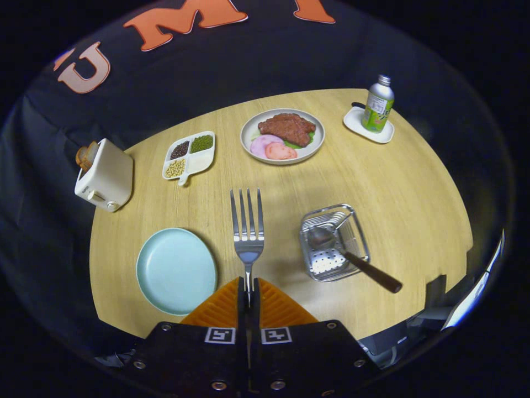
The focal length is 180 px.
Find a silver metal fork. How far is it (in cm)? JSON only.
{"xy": [248, 244], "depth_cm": 14.1}
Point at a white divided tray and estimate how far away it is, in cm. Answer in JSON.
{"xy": [199, 161], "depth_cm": 43.3}
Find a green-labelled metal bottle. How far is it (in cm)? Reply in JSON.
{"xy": [380, 98], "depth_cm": 23.0}
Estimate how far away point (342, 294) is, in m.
0.244
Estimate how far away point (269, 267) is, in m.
0.297
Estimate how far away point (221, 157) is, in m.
0.432
